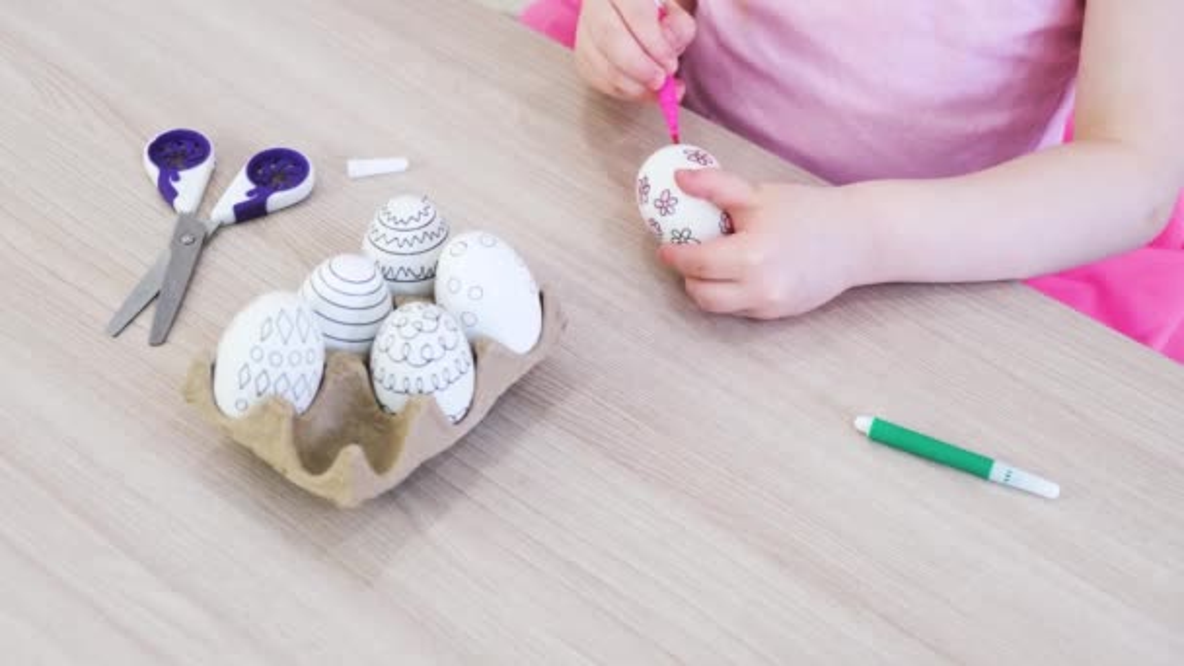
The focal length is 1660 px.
I want to know how far the beige egg carton seen at (357, 423) is from the camera. Round it. Reply in plain English.
Relative to the camera, the beige egg carton seen at (357, 423) sits at a depth of 71 centimeters.
What's the z-distance of pixel (384, 443) from the camera? Round it. Reply in plain English.
Relative to the camera, pixel (384, 443) sits at a depth of 71 centimeters.
distance from the egg with zigzag pattern seen at (407, 244) to the scissors seen at (191, 232)? Round it. Reply in plain English.
Measured in 3D, the distance from the egg with zigzag pattern seen at (407, 244) to the scissors seen at (191, 232) is 12 centimeters.
how far past the egg with dot pattern seen at (269, 355) is the scissors seen at (191, 232), depth-wise
Round it. Reply in plain English.
From the camera, the scissors seen at (191, 232) are more distant than the egg with dot pattern seen at (269, 355) by 11 centimeters.
What's the depth to the egg with zigzag pattern seen at (407, 244)? Round it. Reply in plain English.
The camera sees the egg with zigzag pattern seen at (407, 244) at a depth of 75 centimeters.
Camera-to-green marker seen at (955, 456) range? Round it. Reply in plain English.
The camera sees the green marker seen at (955, 456) at a depth of 74 centimeters.
What depth would a depth sensor at the camera report for the white egg seen at (489, 291)? Round it. Reply in plain English.
The camera depth at the white egg seen at (489, 291) is 73 centimeters.
How far is pixel (1179, 51) from me, looking through this camera? Round it. Reply in plain English.
The distance from the camera to pixel (1179, 51) is 83 centimeters.
